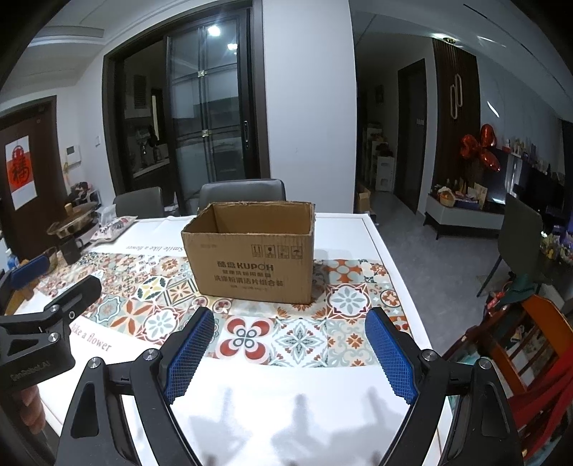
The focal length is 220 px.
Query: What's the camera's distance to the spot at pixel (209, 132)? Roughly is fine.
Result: 1.4m
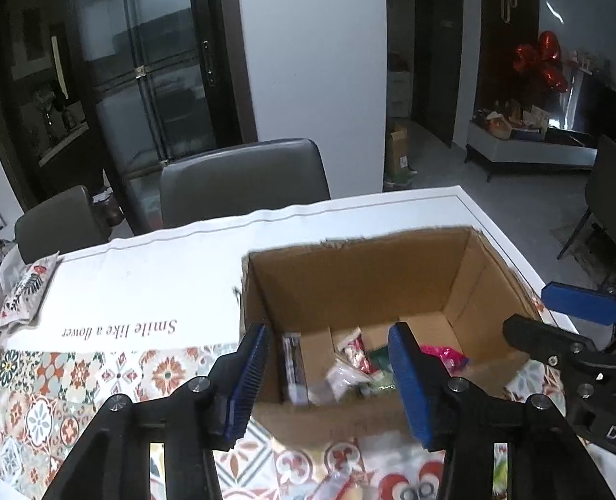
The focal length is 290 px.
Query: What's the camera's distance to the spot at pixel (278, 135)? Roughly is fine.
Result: 1.2m
